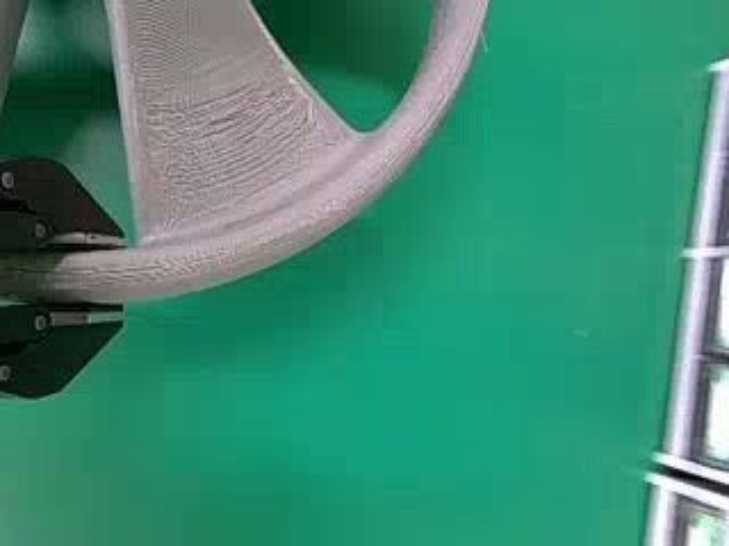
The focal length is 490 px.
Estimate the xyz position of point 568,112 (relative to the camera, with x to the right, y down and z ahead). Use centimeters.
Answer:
(13.8, -10.9, 34.8)

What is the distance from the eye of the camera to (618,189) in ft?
1.22

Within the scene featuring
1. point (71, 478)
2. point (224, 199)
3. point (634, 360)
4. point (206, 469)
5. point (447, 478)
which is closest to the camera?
point (224, 199)

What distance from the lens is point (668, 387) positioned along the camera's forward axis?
39.6 centimetres

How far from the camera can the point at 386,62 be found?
0.909 feet

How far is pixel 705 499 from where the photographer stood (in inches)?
13.78

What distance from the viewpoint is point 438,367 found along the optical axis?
0.955ft

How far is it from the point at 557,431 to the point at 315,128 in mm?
273

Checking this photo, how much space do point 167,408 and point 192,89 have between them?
14.7 cm

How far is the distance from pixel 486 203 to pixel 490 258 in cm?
3.4

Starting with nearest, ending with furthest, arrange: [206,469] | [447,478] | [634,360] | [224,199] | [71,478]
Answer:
[224,199]
[71,478]
[206,469]
[447,478]
[634,360]

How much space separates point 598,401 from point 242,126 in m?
0.32

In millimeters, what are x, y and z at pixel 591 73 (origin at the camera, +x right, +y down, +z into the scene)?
(158, -140, 359)

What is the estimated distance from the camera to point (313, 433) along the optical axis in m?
0.25

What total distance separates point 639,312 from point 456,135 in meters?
0.20

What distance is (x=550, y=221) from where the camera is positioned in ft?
1.11

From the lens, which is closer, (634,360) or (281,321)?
(281,321)

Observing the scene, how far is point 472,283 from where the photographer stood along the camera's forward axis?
0.30m

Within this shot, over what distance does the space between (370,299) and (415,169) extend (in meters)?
0.08

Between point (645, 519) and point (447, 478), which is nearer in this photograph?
point (447, 478)

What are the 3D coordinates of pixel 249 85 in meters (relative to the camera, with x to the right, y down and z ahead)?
(-0.037, -0.060, 0.154)

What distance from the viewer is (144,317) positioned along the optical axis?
0.717 ft

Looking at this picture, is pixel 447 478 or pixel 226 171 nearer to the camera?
pixel 226 171
